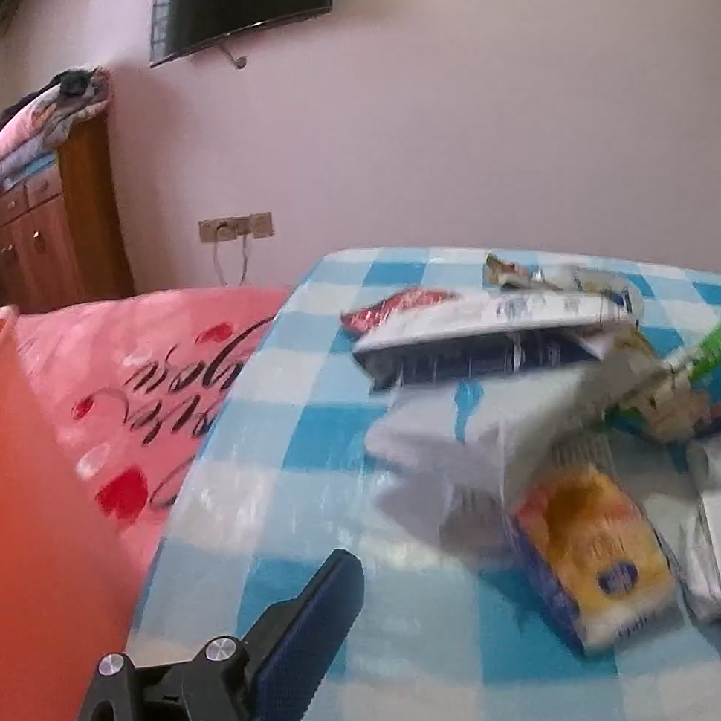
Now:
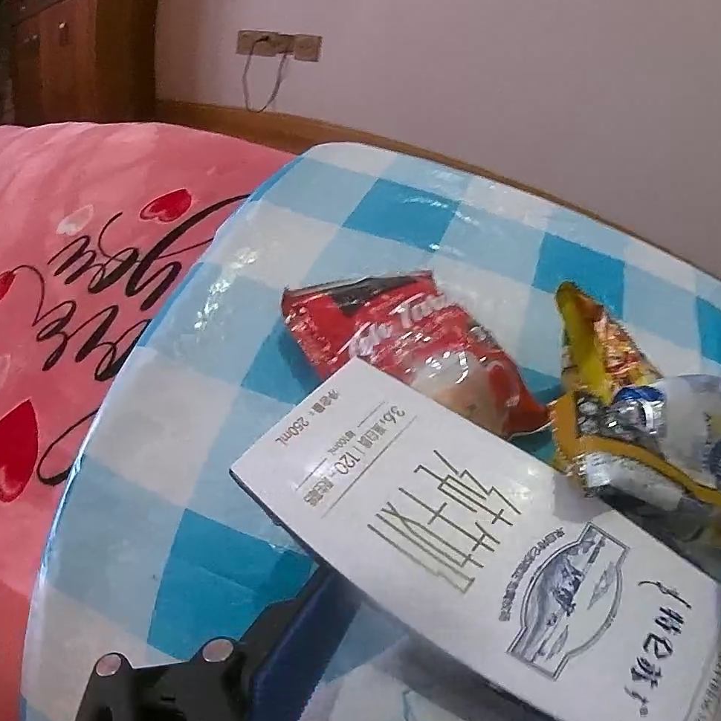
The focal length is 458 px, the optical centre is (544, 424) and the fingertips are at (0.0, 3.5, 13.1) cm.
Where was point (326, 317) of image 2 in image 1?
[368, 312]
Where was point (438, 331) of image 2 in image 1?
[427, 301]
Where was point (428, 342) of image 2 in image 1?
[424, 305]
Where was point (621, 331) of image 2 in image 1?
[525, 269]
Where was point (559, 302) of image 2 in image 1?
[487, 266]
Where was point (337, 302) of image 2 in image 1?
[369, 310]
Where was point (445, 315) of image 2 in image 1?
[430, 293]
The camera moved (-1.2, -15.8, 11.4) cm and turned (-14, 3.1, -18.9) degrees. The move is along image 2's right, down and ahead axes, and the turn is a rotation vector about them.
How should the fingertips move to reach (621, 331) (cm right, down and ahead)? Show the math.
In image 1: (525, 269)
Lens distortion: small
With the camera's turn undone = (525, 269) rotated by (14, -3.1, 18.9) degrees = (574, 130)
Shift in y = 130 - 331 = -201 px
Pixels from centre = 130 - 424 = -294 px
Depth = (focal length × move down - pixels from centre × move ahead) / shift = (458 × (-15.8) - (-294) × 11.4) / (-201) = (-7236.4 - (-3351.6)) / (-201) = -3884.8 / (-201) = 19.3 cm
Right of the camera = (x - centre x) × depth / focal length = (621 - 544) × 19.3 / 458 = 3.2 cm
Down from the camera = (y - centre y) × depth / focal length = (331 - 424) × 19.3 / 458 = -3.9 cm
From the fingertips = (right, down, depth) - fingertips = (3.2, -3.9, 19.3) - (0.0, 3.5, 13.1) = (3.2, -7.4, 6.2) cm
Between the fingers? no
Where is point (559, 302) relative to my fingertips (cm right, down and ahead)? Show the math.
In image 1: (487, 266)
Lens distortion: small
With the camera's turn undone = (487, 266) rotated by (14, -3.1, 18.9) degrees = (535, 110)
Shift in y = 110 - 302 = -192 px
Pixels from centre = 110 - 424 = -314 px
Depth = (focal length × move down - pixels from centre × move ahead) / shift = (458 × (-15.8) - (-314) × 11.4) / (-192) = (-7236.4 - (-3579.6)) / (-192) = -3656.8 / (-192) = 19.0 cm
Right of the camera = (x - centre x) × depth / focal length = (559 - 544) × 19.0 / 458 = 0.6 cm
Down from the camera = (y - centre y) × depth / focal length = (302 - 424) × 19.0 / 458 = -5.1 cm
From the fingertips = (right, down, depth) - fingertips = (0.6, -5.1, 19.0) - (0.0, 3.5, 13.1) = (0.6, -8.6, 5.9) cm
Between the fingers? no
